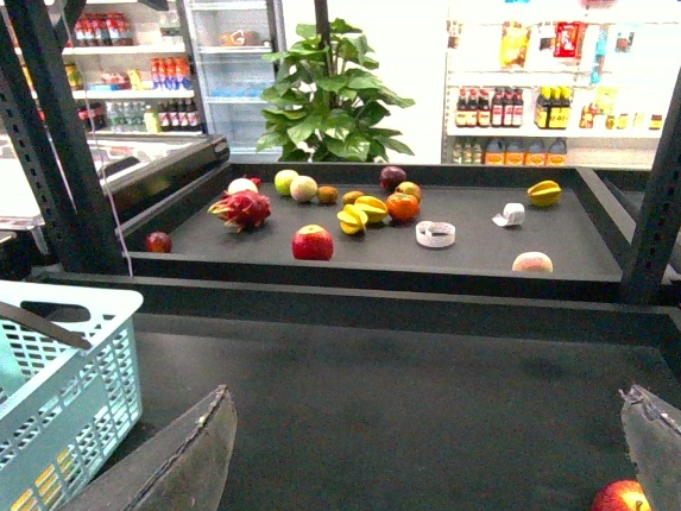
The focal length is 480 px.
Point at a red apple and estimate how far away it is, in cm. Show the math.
Pixel: (311, 243)
Edges: (292, 243), (332, 243)
Apparent size = 332 − 292 = 40 px
True size ≈ 8.6 cm
Depth = focal length × true size / apparent size = 480 × 8.6 / 40 = 103.2 cm
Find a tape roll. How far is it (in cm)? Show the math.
Pixel: (433, 234)
Edges: (416, 234), (454, 234)
Apparent size = 454 − 416 = 38 px
True size ≈ 9.2 cm
Depth = focal length × true size / apparent size = 480 × 9.2 / 38 = 116.2 cm
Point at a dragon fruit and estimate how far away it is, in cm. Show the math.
Pixel: (245, 208)
Edges: (224, 194), (263, 223)
Apparent size = √((263 − 224)² + (223 − 194)²) = 49 px
True size ≈ 12.6 cm
Depth = focal length × true size / apparent size = 480 × 12.6 / 49 = 123.4 cm
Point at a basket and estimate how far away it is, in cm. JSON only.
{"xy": [68, 401], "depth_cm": 50.4}
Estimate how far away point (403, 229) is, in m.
1.222
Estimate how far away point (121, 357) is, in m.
0.583
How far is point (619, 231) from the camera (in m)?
1.041
